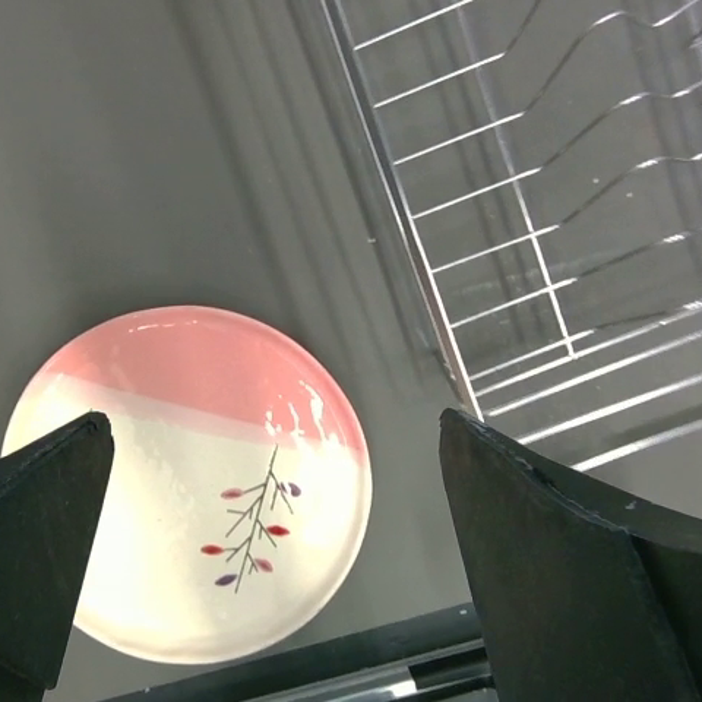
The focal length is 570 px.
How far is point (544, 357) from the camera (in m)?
0.33
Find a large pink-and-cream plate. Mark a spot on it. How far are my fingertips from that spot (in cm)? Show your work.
Where the fingertips would meet: at (272, 425), depth ≈ 14.9 cm
Large pink-and-cream plate: at (190, 483), depth ≈ 32.7 cm
Ahead = object depth - fingertip depth = 32.7 - 14.9 = 17.8 cm
Right of the fingertips ≈ -4.6 cm
Down from the fingertips ≈ 5.6 cm
Distance = √(ahead² + right² + down²) = √(17.8² + (-4.6)² + 5.6²) = 19.2 cm
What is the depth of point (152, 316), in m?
0.32
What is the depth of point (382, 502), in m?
0.34
